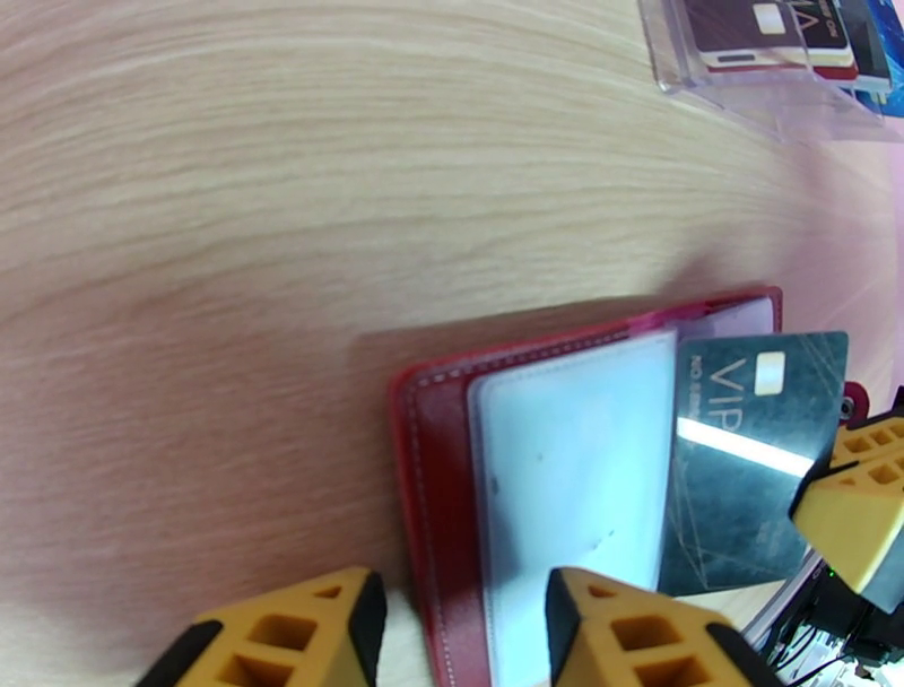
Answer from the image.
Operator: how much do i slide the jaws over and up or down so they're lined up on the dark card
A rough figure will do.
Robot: right: 3 inches, then up: 0 inches
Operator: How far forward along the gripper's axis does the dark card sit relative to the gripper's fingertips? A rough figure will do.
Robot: 1 inch
